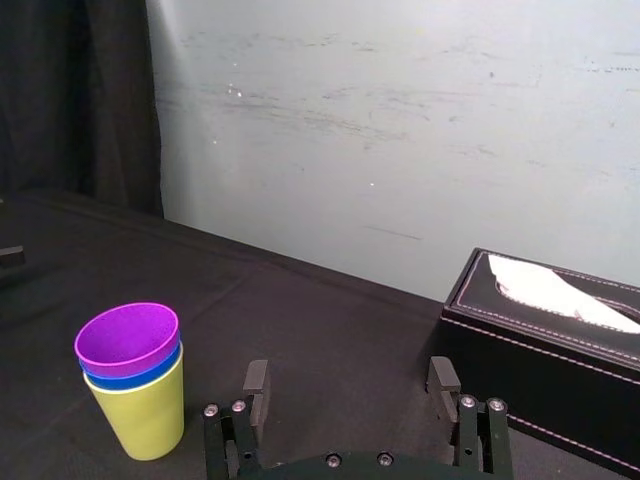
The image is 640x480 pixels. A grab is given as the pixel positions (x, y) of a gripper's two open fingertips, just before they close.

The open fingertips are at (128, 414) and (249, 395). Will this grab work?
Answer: No

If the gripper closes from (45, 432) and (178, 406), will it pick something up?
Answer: No

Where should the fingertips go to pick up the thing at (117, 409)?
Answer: [[67, 387], [198, 344]]

